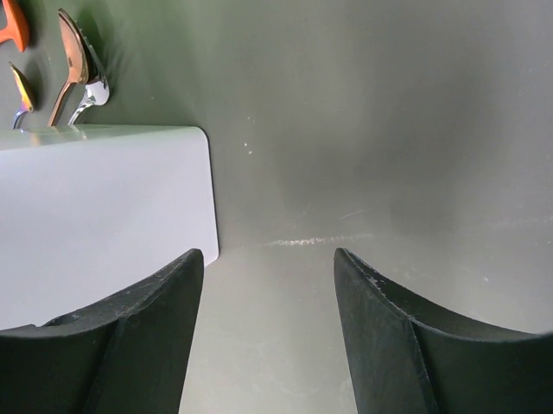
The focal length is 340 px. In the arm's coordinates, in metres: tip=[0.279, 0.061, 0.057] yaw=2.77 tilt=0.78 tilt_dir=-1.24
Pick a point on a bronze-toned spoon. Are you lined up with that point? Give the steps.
Bronze-toned spoon: at (78, 62)
Going straight down, the gripper lands at: (314, 225)
Gap right in the image ≈ -0.177 m
Gap up in the image ≈ 0.090 m
Image right, in the arm's axes = (cos(yaw), sin(yaw)) = (cos(2.77), sin(2.77)) = (-0.932, 0.363)
Image up, in the arm's axes = (-sin(yaw), cos(yaw)) = (-0.363, -0.932)
Move = gap right * image right + gap up * image up = -0.177 * (-0.932, 0.363) + 0.090 * (-0.363, -0.932) = (0.132, -0.148) m
Goal = tip + move = (0.279, 0.061) + (0.132, -0.148) = (0.411, -0.087) m
Length of the move = sqrt(0.132^2 + (-0.148)^2) = 0.198 m
Lined up (within 0.02 m)? 0.198 >= 0.02, so no
